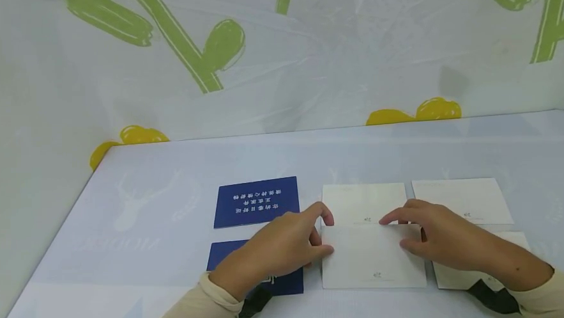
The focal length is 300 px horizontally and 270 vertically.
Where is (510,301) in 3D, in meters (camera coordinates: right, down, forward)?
(0.274, 0.191, 0.335)

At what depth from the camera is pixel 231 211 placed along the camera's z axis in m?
0.529

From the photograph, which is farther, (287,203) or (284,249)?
(287,203)

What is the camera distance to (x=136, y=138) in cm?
67.1

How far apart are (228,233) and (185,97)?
294 mm

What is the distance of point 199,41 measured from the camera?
0.509m

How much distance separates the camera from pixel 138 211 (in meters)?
0.561

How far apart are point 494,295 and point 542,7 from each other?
496mm

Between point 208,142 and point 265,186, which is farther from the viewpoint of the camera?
point 208,142

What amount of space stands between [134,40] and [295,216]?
0.405 m

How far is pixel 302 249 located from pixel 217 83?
1.201 ft

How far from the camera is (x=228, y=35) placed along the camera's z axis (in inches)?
19.69

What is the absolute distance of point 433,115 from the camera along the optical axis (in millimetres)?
594

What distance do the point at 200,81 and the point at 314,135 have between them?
244 mm

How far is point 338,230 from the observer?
0.434 meters

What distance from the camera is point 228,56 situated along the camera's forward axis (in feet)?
1.726

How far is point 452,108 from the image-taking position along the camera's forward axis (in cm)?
58.1

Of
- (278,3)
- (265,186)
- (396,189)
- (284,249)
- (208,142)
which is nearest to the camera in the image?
(284,249)

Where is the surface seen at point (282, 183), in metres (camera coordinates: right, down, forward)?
(0.001, 0.049, 0.548)

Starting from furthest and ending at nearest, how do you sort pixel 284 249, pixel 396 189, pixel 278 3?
pixel 396 189
pixel 278 3
pixel 284 249

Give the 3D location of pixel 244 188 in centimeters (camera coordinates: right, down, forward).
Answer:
(-6.6, 5.9, 55.9)

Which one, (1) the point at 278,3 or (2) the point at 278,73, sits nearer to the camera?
(1) the point at 278,3

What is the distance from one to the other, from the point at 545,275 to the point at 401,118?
0.396 m
